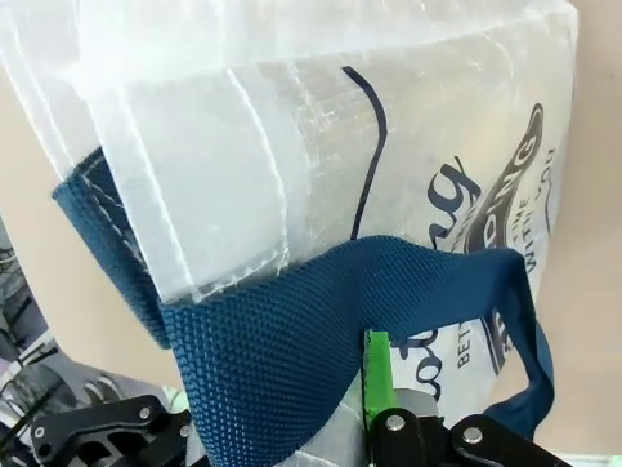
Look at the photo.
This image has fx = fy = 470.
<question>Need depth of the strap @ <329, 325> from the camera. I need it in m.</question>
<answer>0.10 m</answer>
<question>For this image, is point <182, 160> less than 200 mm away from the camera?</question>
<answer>Yes</answer>
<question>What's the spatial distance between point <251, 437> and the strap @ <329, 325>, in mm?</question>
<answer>29 mm</answer>
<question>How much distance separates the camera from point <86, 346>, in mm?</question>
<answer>617 mm</answer>
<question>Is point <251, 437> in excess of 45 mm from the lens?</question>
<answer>Yes</answer>
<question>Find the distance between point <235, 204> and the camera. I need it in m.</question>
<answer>0.09 m</answer>
